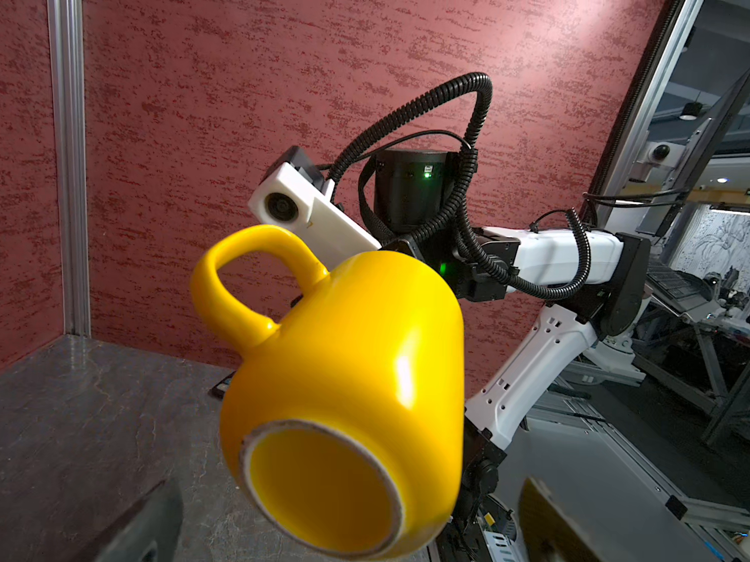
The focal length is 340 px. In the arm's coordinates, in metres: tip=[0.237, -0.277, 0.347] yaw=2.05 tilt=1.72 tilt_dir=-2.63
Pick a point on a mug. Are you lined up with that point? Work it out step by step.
Mug: pixel (341, 398)
Where the gripper would land, going straight down: (349, 493)
Error right in the picture ≈ -0.008 m
Error up in the picture ≈ 0.001 m
Picture right, in the arm's axes = (cos(yaw), sin(yaw)) = (cos(2.05), sin(2.05)) = (-0.461, 0.887)
Picture up, in the arm's axes = (-sin(yaw), cos(yaw)) = (-0.887, -0.461)
Move = error right × picture right + error up × picture up = -0.008 × (-0.461, 0.887) + 0.001 × (-0.887, -0.461) = (0.003, -0.008) m
Goal = tip + move = (0.237, -0.277) + (0.003, -0.008) = (0.240, -0.285) m
Distance to move = √(0.003² + (-0.008)²) = 0.009 m
Lined up (within 0.02 m)? 0.009 < 0.02, so yes
